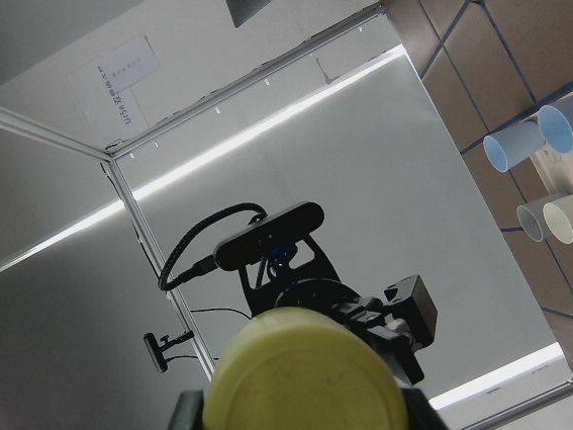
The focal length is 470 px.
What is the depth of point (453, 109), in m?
1.211
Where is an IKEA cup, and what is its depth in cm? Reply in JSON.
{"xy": [509, 146], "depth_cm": 86.0}
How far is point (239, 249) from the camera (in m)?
0.347
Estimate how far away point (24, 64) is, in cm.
278.7
